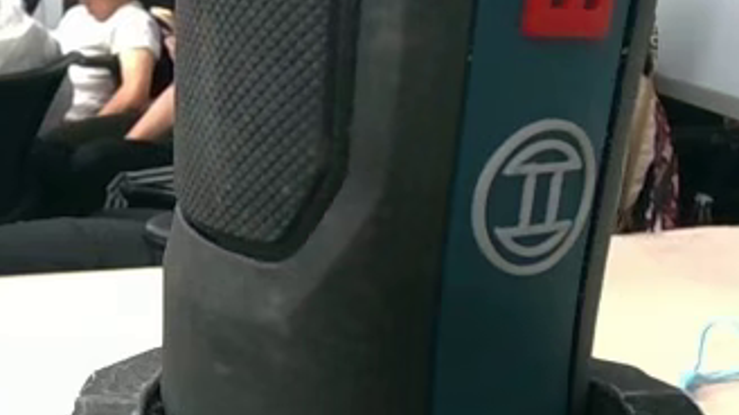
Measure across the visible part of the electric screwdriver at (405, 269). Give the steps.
Real span ≈ 3.4 cm
Edges: (165, 261), (600, 277)
Span in the image = √((600 - 165)² + (277 - 261)²) = 435 px
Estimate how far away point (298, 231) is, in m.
0.062
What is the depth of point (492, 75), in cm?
5.9
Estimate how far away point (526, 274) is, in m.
0.064
